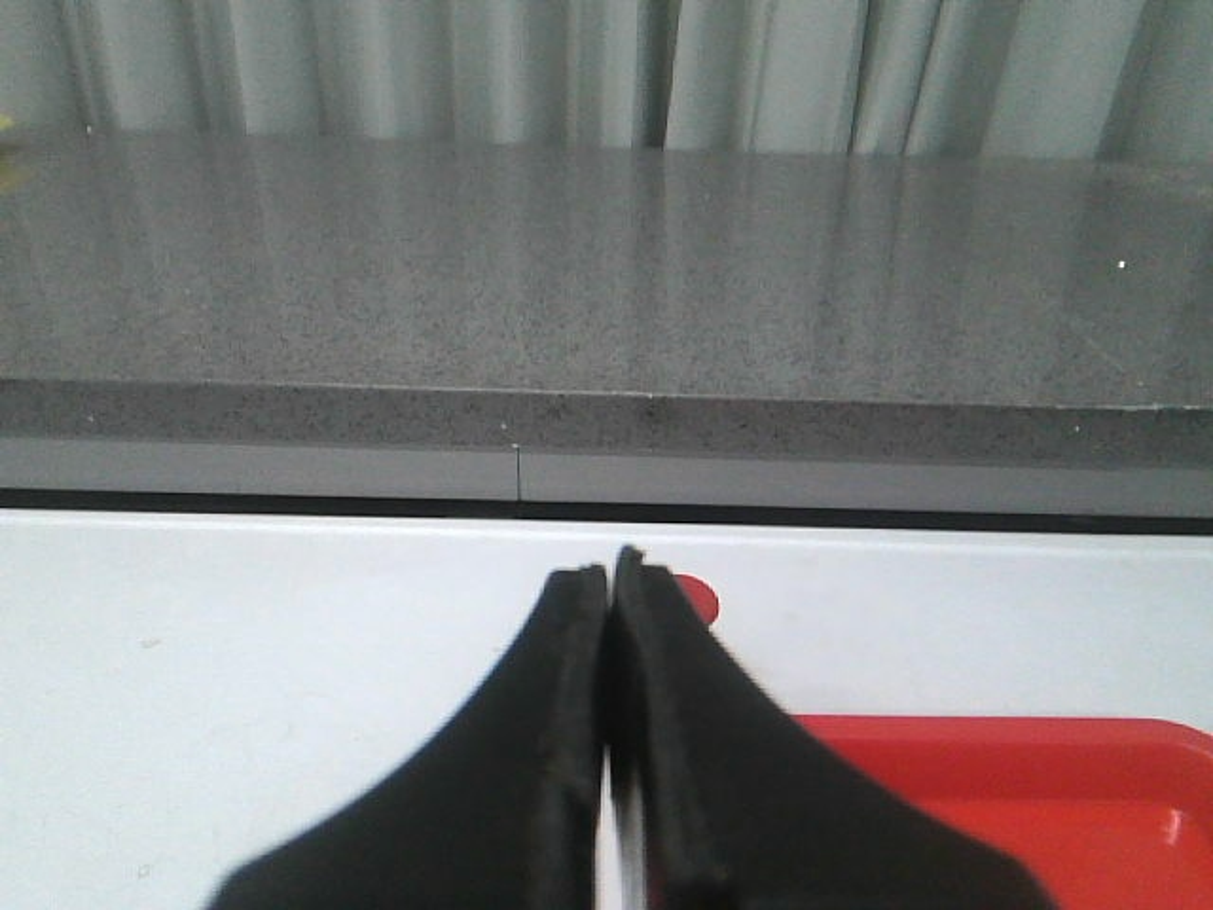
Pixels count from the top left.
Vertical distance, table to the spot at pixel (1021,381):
9.5 centimeters
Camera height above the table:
35.5 centimeters
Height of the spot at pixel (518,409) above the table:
8.2 centimeters
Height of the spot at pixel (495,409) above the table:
8.1 centimeters
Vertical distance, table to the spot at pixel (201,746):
0.0 centimeters
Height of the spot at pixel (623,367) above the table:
9.3 centimeters
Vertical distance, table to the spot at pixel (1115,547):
0.0 centimeters
